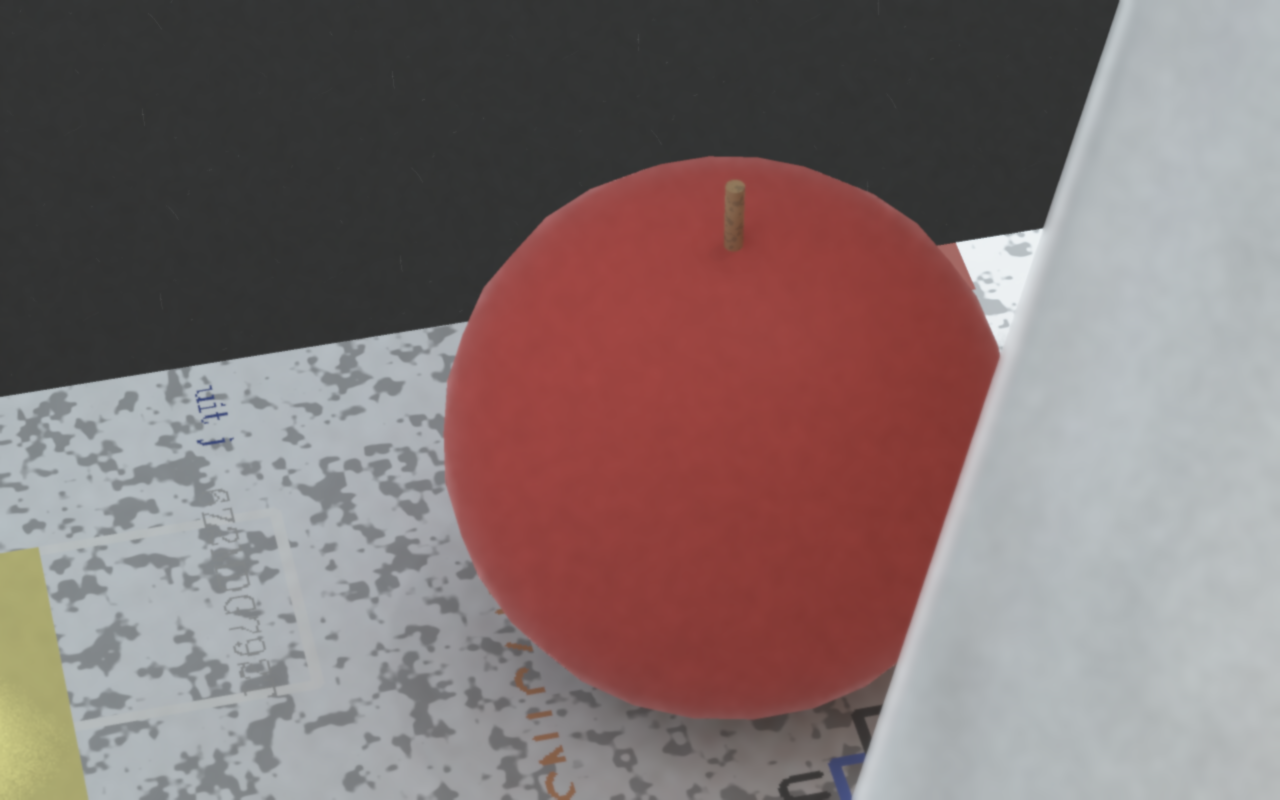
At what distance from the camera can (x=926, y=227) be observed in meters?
1.158

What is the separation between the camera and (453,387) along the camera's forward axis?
0.583 m

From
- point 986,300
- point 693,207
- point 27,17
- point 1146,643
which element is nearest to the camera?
point 1146,643

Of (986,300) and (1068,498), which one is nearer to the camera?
(1068,498)

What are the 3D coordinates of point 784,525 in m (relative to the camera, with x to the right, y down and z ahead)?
(0.018, 0.016, 0.555)

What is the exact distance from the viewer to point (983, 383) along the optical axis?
0.574 m

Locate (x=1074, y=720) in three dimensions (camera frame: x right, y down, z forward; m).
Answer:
(0.029, 0.021, 0.288)

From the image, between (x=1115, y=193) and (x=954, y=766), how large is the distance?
0.141 ft

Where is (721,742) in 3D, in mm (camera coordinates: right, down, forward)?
(11, 47, 599)

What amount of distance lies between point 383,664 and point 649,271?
0.258 ft

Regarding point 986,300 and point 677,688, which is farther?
point 986,300

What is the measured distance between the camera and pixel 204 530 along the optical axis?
2.056 ft

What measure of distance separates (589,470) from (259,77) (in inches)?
20.64

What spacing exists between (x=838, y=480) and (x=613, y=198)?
0.172 ft

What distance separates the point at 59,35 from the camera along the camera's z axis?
1.043 meters

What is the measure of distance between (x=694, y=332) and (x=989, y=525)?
0.858ft

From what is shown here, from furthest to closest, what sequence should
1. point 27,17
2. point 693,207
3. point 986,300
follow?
point 27,17 > point 986,300 > point 693,207

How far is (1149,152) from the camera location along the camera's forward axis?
0.279m

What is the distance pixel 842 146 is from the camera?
1130 millimetres

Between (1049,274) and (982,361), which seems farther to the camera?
(982,361)

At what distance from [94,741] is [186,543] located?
3.8 centimetres

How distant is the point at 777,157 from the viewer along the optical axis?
3.699ft

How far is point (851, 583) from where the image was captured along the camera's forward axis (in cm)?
56.1
